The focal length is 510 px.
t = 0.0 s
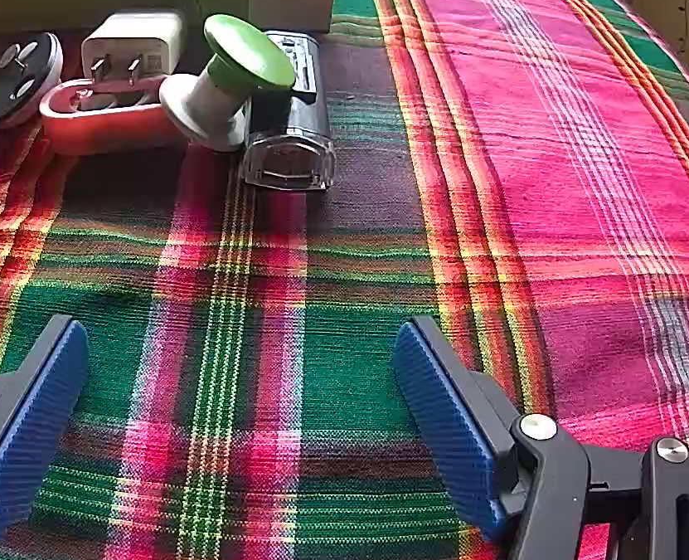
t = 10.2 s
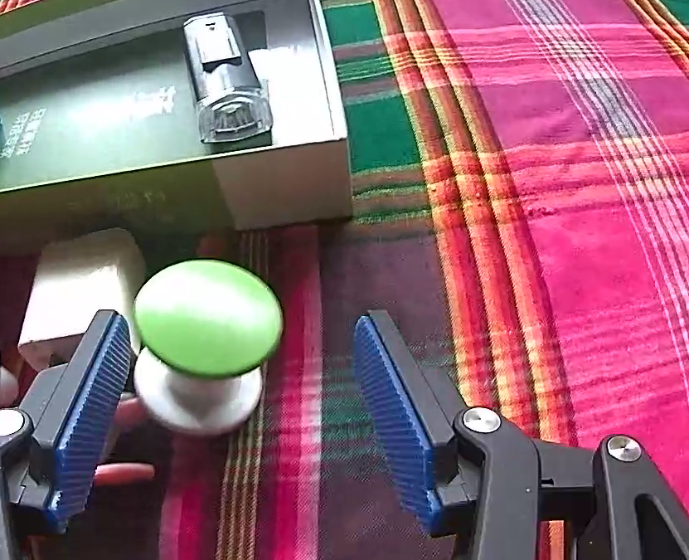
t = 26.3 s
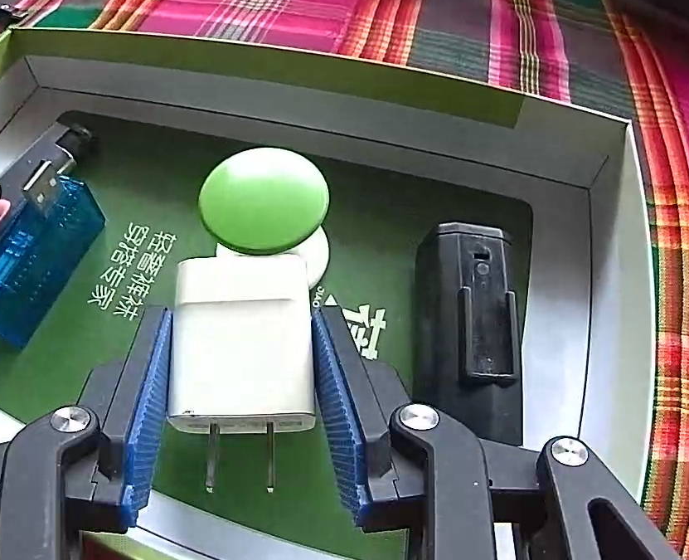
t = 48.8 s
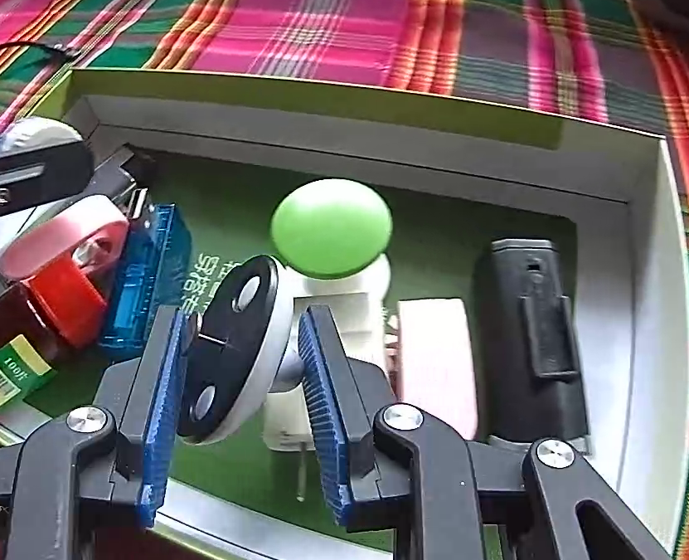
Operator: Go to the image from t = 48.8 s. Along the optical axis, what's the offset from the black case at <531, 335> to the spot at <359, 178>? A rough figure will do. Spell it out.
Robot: Two inches
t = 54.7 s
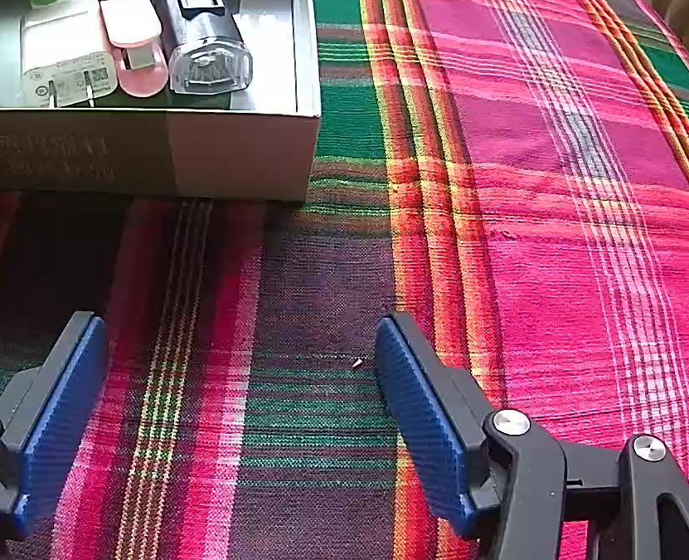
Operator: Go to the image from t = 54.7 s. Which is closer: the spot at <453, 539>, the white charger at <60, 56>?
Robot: The spot at <453, 539>
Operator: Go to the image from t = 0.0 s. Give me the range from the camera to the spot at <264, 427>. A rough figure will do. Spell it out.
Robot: Five inches
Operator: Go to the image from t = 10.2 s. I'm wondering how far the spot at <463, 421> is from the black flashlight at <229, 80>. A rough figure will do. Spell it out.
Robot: Six inches
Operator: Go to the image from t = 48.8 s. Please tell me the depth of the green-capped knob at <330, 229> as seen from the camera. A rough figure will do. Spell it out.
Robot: Six inches
